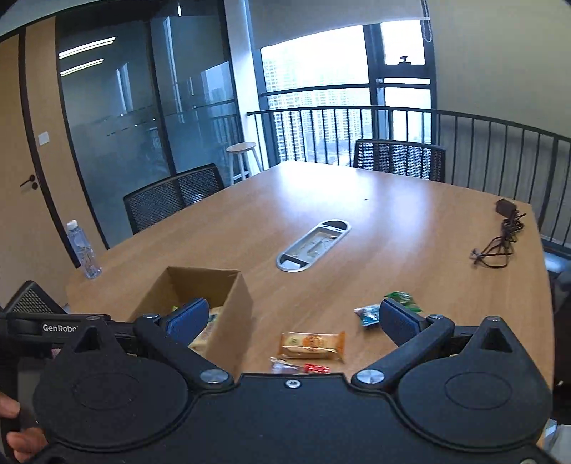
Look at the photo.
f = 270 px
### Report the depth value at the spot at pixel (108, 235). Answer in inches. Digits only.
72.5

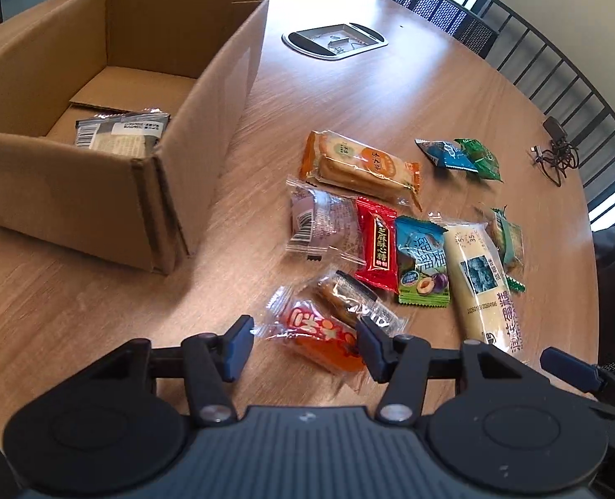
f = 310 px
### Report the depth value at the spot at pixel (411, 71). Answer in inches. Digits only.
16.7

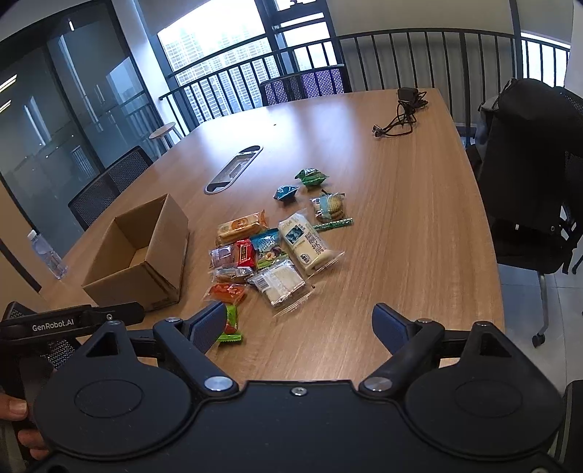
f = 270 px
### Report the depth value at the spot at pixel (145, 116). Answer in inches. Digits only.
89.1

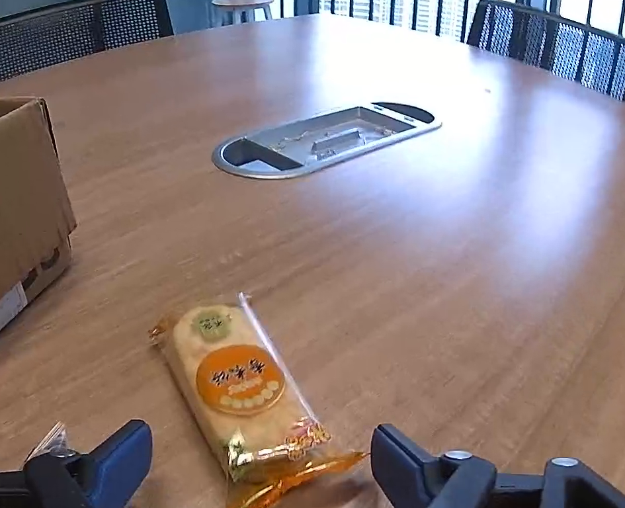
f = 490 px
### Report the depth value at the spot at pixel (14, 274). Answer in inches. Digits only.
8.0

